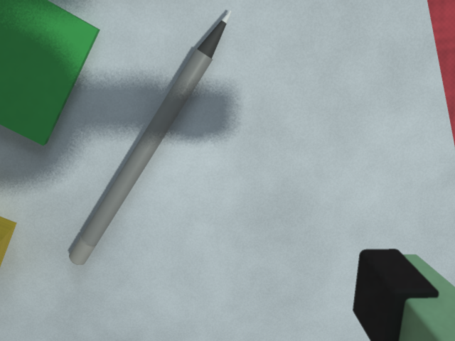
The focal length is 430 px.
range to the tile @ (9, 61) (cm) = 16.4
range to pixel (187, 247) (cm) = 20.2
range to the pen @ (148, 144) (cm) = 17.7
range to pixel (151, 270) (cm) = 20.4
